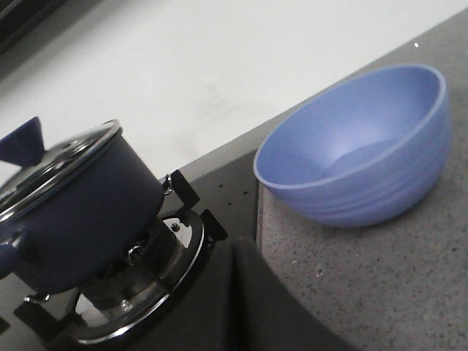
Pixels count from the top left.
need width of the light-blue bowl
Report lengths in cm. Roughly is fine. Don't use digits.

Twelve centimetres

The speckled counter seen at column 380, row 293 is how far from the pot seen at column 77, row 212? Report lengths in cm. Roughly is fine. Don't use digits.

Twenty-three centimetres

